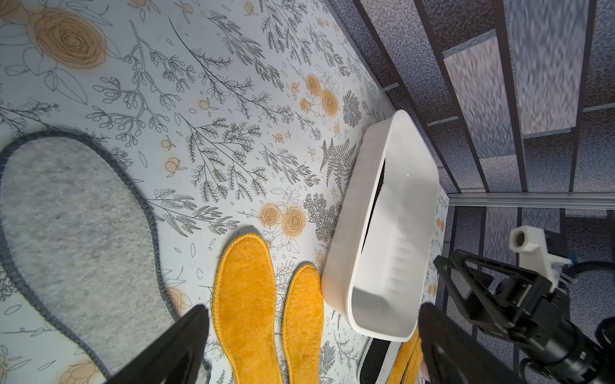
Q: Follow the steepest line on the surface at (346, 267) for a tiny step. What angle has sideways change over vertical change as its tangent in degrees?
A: About 12 degrees
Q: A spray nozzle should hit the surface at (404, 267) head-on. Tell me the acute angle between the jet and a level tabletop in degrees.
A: About 13 degrees
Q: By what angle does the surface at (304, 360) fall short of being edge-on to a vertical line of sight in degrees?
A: About 84 degrees
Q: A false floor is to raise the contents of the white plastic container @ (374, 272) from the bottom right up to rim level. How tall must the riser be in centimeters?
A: About 7.0 centimeters
